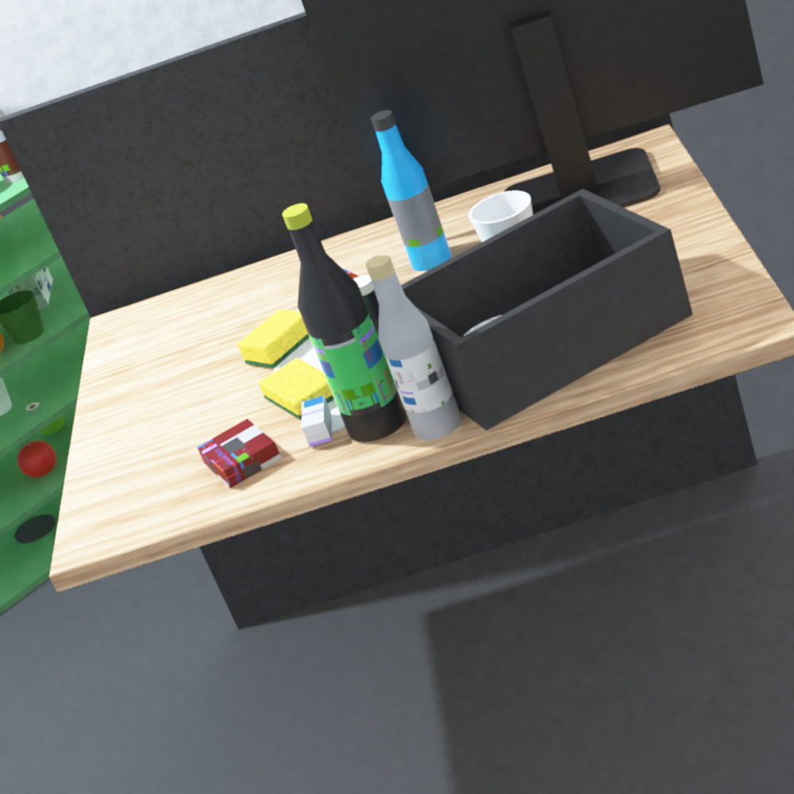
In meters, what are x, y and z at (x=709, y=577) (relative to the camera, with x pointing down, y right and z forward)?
(0.291, 0.504, 2.668)

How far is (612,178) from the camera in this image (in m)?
2.386

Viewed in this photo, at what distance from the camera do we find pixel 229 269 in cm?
260.5

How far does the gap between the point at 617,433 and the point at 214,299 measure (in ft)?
2.486

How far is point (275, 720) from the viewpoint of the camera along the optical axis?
2710 millimetres

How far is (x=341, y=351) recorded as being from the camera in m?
1.936

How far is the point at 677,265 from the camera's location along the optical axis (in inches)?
77.85

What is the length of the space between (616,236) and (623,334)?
15.6 cm

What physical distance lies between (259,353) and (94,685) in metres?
0.977

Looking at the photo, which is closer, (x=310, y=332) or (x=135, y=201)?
(x=310, y=332)

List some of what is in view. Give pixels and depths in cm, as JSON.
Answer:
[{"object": "sponge", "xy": [295, 386], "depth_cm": 212.2}]

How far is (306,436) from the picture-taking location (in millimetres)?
2028

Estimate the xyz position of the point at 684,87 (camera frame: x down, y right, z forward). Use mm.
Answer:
(-433, 403, 2315)

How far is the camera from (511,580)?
9.266ft

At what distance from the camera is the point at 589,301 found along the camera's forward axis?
194.0 centimetres

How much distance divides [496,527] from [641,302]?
98.8cm

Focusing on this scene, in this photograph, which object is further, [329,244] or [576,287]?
[329,244]
